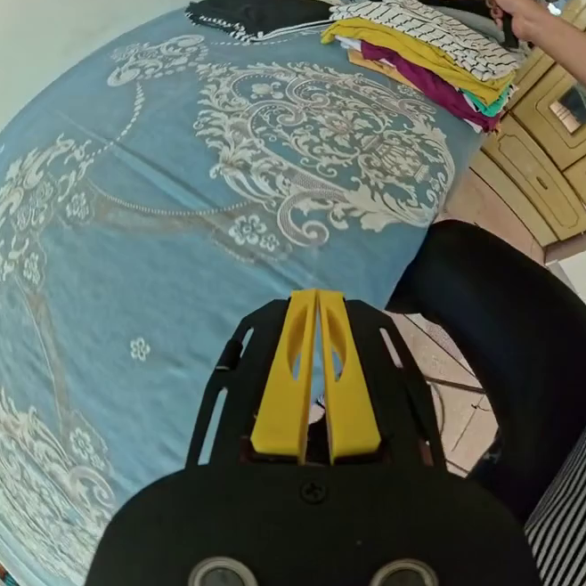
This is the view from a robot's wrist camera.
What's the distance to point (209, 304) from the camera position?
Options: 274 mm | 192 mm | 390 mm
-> 274 mm
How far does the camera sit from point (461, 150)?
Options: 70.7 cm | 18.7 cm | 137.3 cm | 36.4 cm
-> 36.4 cm
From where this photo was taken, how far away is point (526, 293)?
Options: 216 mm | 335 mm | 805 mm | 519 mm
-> 216 mm
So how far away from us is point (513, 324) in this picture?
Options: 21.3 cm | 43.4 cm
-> 21.3 cm
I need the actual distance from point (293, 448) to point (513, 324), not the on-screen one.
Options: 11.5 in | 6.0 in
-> 11.5 in
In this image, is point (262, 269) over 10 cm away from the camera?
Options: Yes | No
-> Yes
